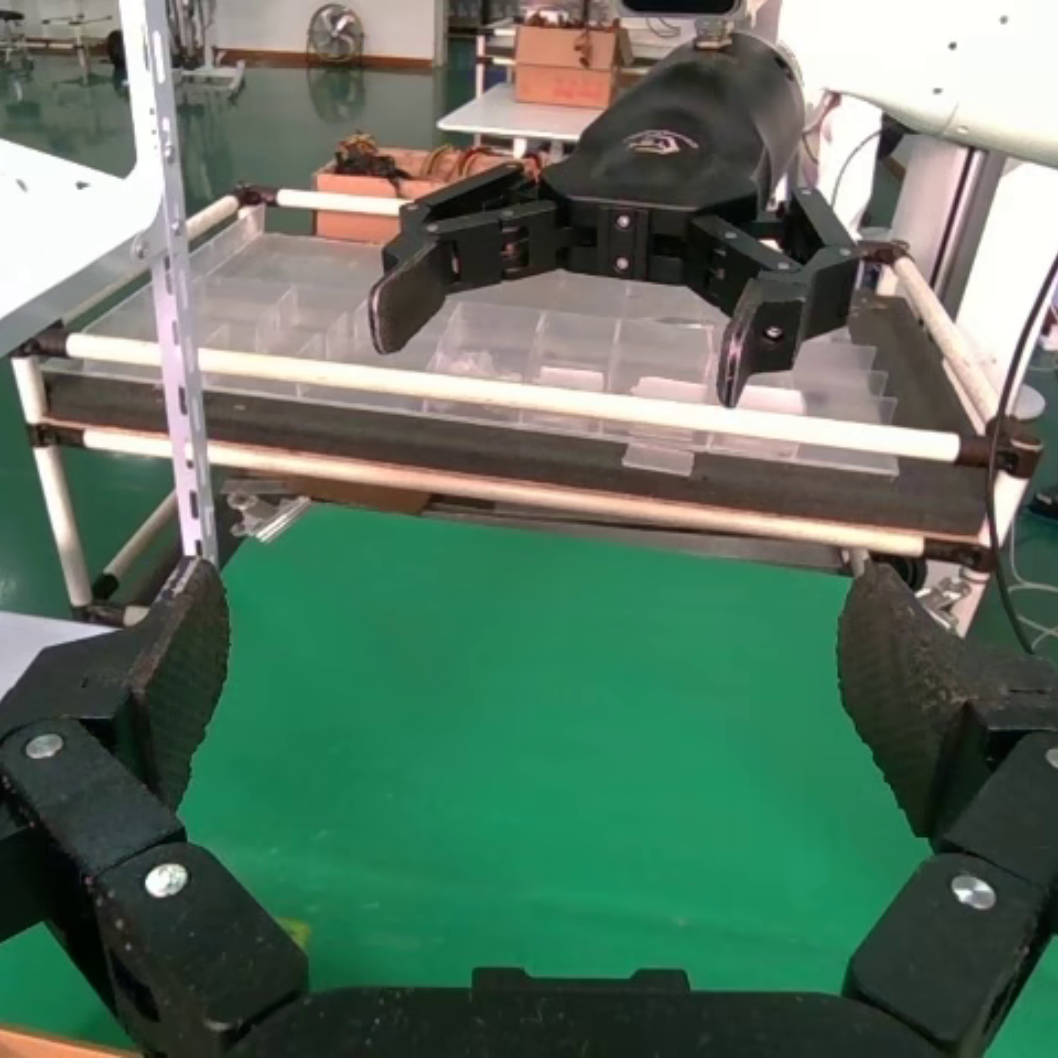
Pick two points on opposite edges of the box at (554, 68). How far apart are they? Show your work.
Real size ~ 35.8 cm
Opposite edges: (516, 68), (618, 68)
Size in pixels = 618 - 516 = 102 px
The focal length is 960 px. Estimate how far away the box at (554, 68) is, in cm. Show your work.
Depth = focal length * real size / size in pixels = 960 * 35.8 / 102 = 336.9 cm
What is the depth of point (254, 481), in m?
1.074
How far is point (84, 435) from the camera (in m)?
1.077
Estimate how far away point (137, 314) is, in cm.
110.2
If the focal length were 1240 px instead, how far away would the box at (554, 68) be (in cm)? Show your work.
Depth = focal length * real size / size in pixels = 1240 * 35.8 / 102 = 435.2 cm
